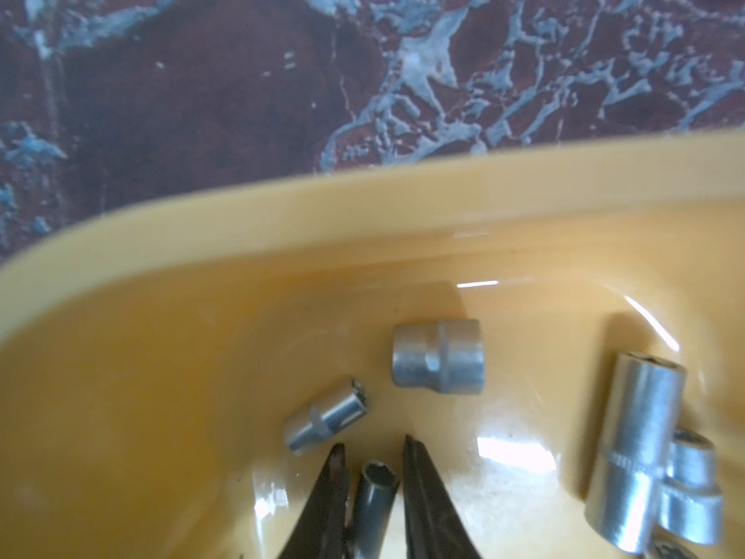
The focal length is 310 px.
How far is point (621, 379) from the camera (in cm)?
8.8
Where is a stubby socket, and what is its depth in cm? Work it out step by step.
Pixel: (438, 356)
Edge pixels: (392, 356), (484, 356)
Apparent size = 484 - 392 = 92 px
Real size ~ 2.4 cm
Distance = focal length * real size / apparent size = 310 * 2.4 / 92 = 8.1 cm
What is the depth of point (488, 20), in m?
0.09
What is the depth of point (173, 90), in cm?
9.2
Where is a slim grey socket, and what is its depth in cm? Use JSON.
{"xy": [373, 503], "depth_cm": 8.6}
